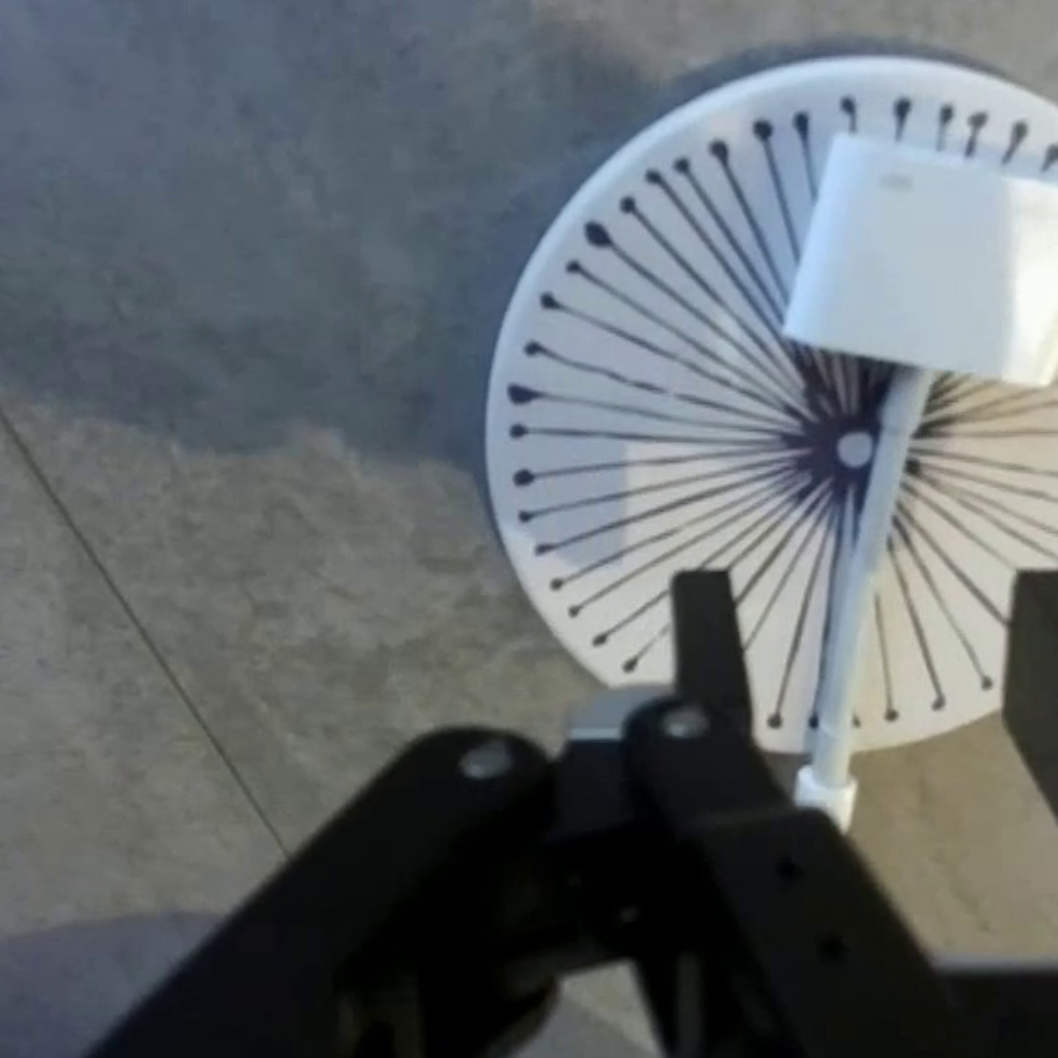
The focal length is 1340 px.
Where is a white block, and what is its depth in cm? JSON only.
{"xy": [951, 248], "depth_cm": 17.1}
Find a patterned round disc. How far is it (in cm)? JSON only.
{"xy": [674, 425], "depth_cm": 18.5}
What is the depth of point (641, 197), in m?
0.172
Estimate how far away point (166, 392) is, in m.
0.188
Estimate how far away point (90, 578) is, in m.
0.198
